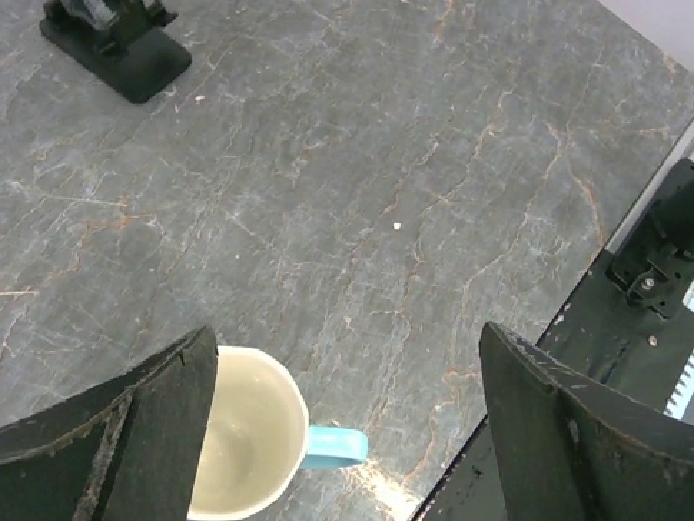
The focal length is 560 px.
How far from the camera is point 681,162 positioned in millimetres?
591

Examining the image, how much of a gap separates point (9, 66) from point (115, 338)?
0.830ft

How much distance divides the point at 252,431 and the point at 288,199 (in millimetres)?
195

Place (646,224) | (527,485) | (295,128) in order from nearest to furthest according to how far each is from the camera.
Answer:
(527,485) < (295,128) < (646,224)

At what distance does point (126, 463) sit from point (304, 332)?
1.055 ft

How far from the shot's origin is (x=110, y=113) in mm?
459

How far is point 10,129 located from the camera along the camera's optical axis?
43.2cm

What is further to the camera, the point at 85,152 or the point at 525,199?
the point at 525,199

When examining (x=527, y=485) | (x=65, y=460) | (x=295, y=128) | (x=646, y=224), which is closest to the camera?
(x=65, y=460)

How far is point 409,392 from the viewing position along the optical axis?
41.2 centimetres

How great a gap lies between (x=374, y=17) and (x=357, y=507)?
0.471 m

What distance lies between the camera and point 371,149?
0.506m

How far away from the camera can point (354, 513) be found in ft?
1.200

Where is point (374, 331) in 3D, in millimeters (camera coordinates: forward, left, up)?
(427, -21, -54)

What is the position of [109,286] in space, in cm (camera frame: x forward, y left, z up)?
(39.6, 16.7, -1.9)

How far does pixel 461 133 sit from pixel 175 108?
0.264 meters

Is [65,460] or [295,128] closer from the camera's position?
[65,460]

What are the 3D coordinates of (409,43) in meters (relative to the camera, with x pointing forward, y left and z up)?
(0.582, -0.066, 0.225)

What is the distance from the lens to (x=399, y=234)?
1.550 ft

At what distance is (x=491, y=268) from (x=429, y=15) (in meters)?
0.306

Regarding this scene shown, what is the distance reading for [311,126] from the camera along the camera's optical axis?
502mm

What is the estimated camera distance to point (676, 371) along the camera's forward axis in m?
0.471

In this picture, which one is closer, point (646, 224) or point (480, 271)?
point (480, 271)
